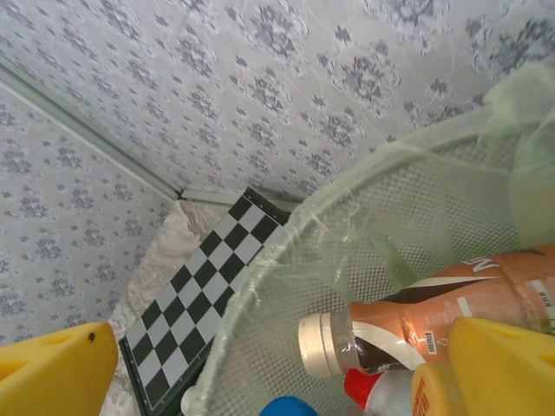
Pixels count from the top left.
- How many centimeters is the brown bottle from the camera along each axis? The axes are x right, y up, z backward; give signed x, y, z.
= [5.8, -5.8, -16.0]
